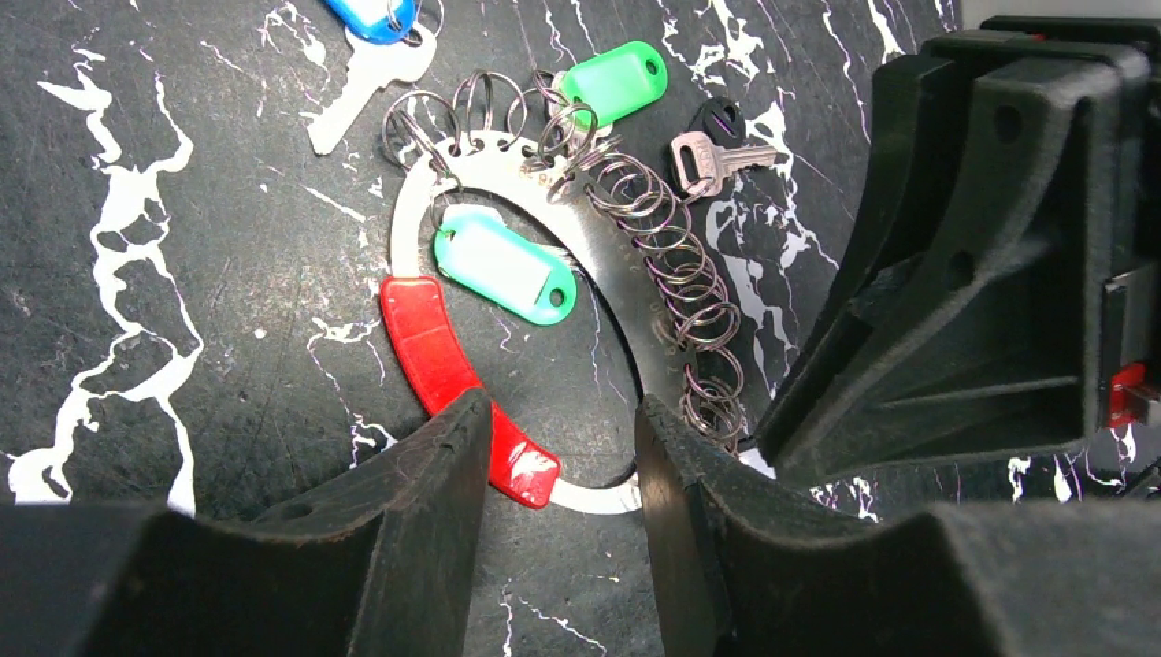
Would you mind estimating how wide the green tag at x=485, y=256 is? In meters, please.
0.022 m.

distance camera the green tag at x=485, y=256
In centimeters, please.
18.1 cm.

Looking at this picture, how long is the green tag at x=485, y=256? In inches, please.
1.9 in.

